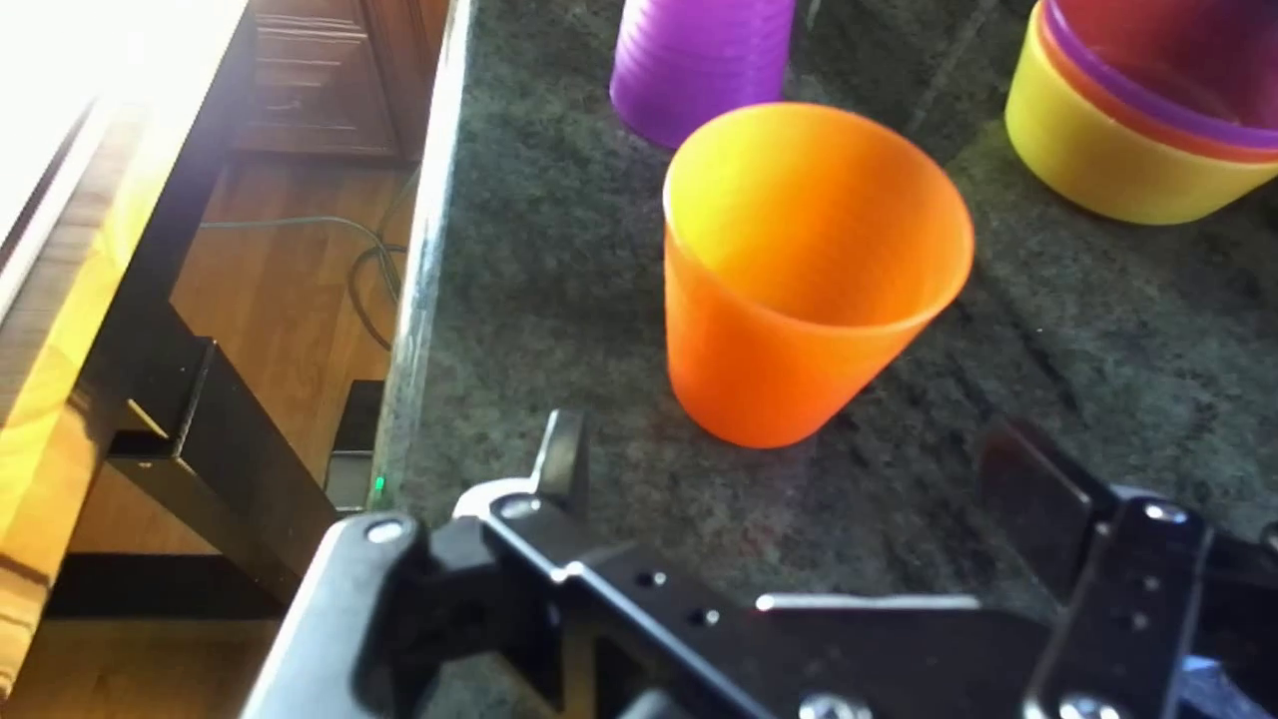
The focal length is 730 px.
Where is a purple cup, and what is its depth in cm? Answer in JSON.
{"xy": [703, 48], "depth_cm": 27.6}
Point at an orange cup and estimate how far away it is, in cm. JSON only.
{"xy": [819, 223], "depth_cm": 22.6}
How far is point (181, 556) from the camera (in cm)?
97.2
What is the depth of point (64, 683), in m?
0.943
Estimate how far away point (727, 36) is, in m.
0.272
